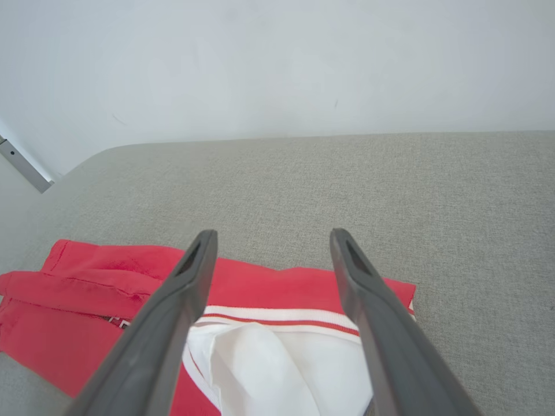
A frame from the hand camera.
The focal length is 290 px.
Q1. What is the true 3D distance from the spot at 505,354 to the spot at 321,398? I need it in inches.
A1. 5.1

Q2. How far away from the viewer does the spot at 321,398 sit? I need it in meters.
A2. 0.167

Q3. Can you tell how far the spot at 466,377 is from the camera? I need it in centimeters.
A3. 18.0

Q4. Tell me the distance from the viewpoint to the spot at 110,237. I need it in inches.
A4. 14.6

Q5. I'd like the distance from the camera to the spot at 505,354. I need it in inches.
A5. 7.2

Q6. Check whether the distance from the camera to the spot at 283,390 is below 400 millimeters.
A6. yes

